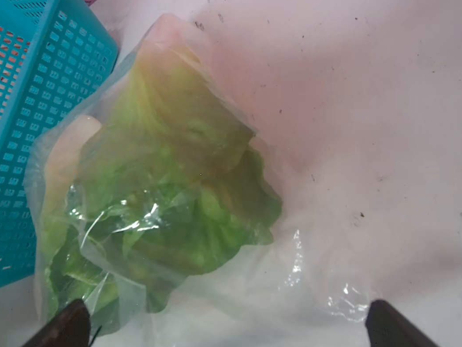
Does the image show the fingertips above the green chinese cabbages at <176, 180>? no
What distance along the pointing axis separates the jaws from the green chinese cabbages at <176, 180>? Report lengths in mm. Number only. 82
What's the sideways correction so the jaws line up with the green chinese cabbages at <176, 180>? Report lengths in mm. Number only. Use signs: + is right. -31
